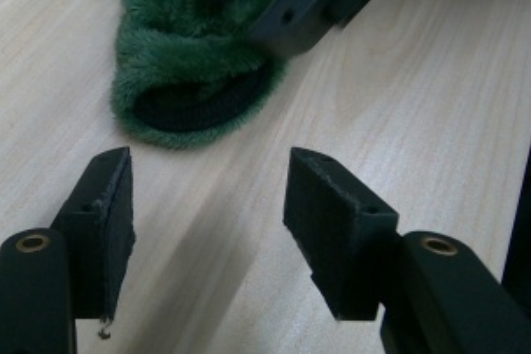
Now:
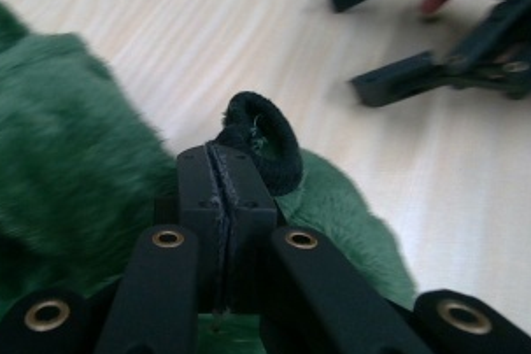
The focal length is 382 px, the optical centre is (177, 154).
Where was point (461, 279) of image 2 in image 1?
out of view
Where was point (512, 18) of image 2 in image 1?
moved
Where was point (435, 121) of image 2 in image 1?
out of view
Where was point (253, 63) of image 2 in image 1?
out of view
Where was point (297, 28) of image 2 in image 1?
out of view
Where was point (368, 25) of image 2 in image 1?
out of view
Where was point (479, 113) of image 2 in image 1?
out of view
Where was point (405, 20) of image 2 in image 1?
out of view
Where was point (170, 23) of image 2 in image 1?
out of view
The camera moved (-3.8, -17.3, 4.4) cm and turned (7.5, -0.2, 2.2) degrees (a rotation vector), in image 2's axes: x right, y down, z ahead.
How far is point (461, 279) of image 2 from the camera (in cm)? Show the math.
Match in image 1: out of view, so can't triangulate
Estimated depth ~ 17.3 cm
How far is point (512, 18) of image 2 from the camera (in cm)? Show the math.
Match in image 1: it moved, so can't triangulate
Estimated depth ~ 17.0 cm
